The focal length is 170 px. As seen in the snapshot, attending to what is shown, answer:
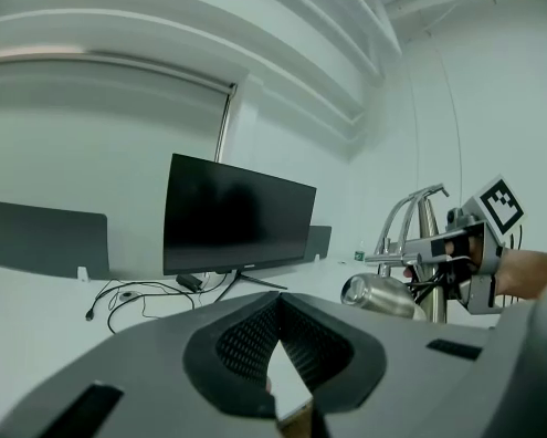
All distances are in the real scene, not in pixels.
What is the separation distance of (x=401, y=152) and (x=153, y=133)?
155.9 centimetres

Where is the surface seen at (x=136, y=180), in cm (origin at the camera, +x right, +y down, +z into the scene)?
(-64.3, -17.4, 64.8)

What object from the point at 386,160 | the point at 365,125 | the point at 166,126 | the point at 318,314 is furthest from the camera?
the point at 365,125

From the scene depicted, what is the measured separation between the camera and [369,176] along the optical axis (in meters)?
1.15

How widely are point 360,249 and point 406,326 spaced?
42.32 inches

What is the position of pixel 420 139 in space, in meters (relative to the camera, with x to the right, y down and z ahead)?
(1.035, -0.553, 0.868)

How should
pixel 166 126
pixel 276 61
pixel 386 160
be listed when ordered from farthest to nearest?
pixel 386 160
pixel 276 61
pixel 166 126

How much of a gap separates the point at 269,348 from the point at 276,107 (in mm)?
1020

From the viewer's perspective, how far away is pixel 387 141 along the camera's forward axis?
1.05 m

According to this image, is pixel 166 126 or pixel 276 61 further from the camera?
pixel 276 61

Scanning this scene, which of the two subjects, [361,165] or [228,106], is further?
[361,165]

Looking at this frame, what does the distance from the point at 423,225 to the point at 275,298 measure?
222 millimetres

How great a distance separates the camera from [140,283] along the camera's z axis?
1.654 ft

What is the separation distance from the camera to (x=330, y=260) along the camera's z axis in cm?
113.7

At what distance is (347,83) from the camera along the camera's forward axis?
3.161 ft

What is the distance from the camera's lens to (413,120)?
88.7 centimetres

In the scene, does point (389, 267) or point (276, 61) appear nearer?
point (389, 267)

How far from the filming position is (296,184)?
67.9 cm

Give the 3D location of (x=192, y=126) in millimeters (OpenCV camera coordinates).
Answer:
(-429, -484, 764)

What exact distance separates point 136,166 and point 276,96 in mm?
819

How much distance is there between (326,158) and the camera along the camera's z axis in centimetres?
109.9

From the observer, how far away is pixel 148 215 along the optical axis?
696 millimetres

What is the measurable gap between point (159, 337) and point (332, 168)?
1262 mm
